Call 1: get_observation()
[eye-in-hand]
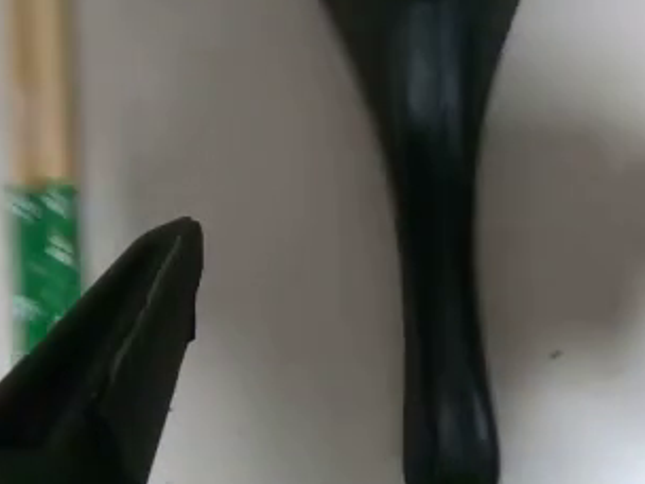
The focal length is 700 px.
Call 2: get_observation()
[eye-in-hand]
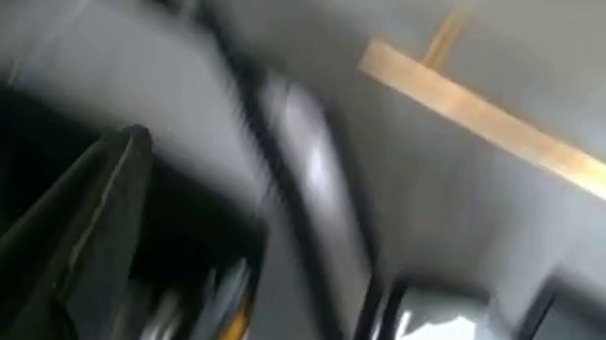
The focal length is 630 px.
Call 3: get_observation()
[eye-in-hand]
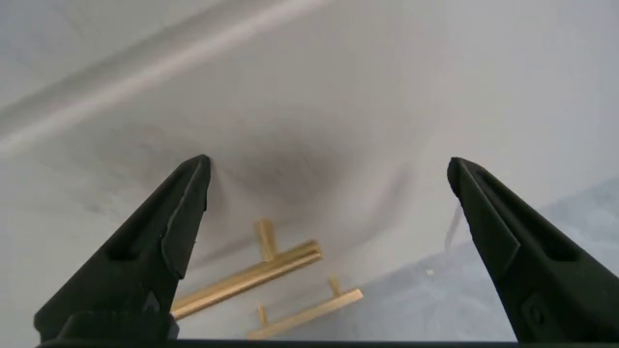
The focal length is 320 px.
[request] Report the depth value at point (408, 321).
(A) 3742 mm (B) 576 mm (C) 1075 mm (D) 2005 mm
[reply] B
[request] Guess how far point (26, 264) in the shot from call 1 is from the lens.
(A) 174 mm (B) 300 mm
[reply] A
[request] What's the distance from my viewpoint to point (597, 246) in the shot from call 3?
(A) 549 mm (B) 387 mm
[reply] A
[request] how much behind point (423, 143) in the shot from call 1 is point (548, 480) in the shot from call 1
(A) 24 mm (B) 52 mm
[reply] A
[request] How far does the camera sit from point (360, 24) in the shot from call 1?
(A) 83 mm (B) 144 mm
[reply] B
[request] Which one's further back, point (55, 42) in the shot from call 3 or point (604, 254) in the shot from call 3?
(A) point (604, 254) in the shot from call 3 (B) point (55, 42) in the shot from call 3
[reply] A
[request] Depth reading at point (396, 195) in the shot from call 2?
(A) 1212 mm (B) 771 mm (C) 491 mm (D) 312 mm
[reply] B
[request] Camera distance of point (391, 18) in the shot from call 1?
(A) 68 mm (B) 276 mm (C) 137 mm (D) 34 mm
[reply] C
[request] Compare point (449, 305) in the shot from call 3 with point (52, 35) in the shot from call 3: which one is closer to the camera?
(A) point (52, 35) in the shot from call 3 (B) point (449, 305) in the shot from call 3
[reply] A
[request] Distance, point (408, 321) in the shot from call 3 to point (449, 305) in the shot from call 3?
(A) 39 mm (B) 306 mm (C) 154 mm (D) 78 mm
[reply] D
